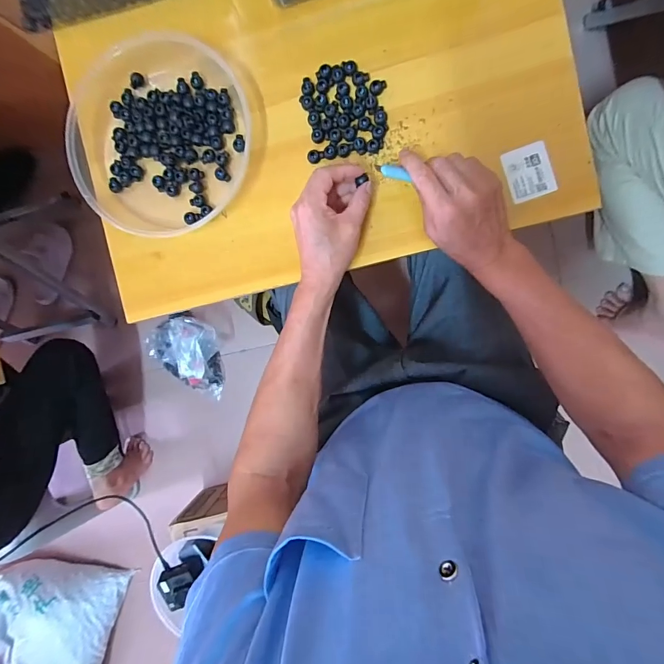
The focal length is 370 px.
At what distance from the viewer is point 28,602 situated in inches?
39.62

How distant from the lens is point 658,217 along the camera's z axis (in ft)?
2.096

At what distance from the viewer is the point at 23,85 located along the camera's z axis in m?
1.009

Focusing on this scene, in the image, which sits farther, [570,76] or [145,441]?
[145,441]

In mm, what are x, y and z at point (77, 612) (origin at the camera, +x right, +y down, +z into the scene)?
(-704, 775, 1025)

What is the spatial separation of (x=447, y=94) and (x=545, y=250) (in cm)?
60.3

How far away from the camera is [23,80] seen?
0.999 metres

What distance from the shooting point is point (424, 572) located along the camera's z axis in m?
0.220

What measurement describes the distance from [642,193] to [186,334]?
3.259ft

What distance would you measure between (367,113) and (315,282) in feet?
0.704

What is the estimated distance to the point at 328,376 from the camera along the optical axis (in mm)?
556

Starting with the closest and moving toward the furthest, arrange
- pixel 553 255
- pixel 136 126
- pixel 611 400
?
pixel 611 400 → pixel 136 126 → pixel 553 255

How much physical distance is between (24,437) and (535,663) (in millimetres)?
975

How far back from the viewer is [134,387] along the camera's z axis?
3.785 feet

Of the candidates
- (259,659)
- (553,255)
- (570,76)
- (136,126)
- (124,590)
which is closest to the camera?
(259,659)

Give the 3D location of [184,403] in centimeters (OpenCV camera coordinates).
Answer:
(-44.7, 21.8, 112.5)

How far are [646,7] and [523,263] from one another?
2.808ft

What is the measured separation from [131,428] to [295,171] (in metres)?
1.021

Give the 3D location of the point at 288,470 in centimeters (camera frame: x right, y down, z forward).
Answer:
(-4.6, 14.6, 39.2)

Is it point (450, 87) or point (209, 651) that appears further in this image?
point (450, 87)

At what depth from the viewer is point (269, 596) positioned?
24.4cm

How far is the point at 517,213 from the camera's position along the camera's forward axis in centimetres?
44.5
